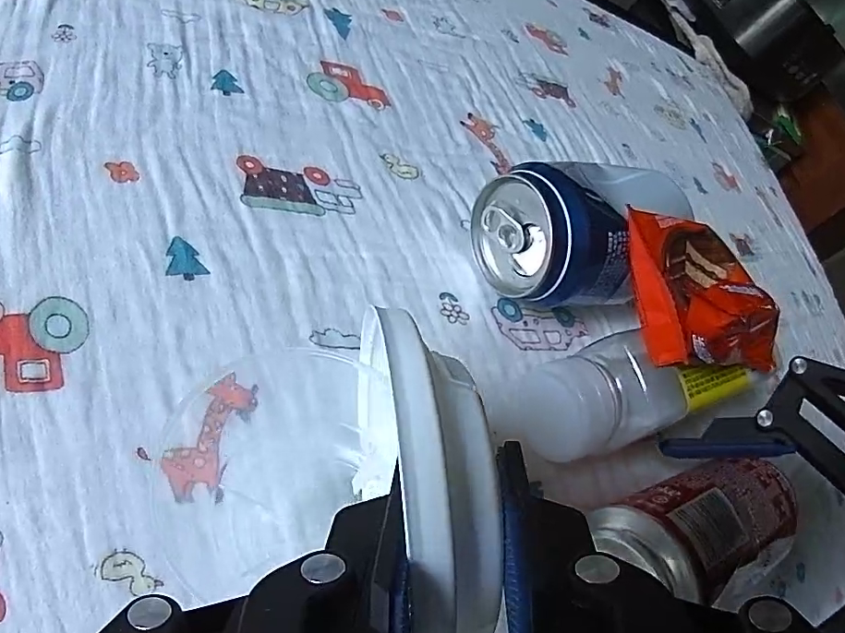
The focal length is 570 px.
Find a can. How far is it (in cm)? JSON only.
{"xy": [550, 241], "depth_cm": 22.9}
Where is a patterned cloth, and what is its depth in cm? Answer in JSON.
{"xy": [181, 125], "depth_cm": 21.7}
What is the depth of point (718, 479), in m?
0.203
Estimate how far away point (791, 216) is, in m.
0.573
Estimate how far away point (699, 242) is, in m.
0.222
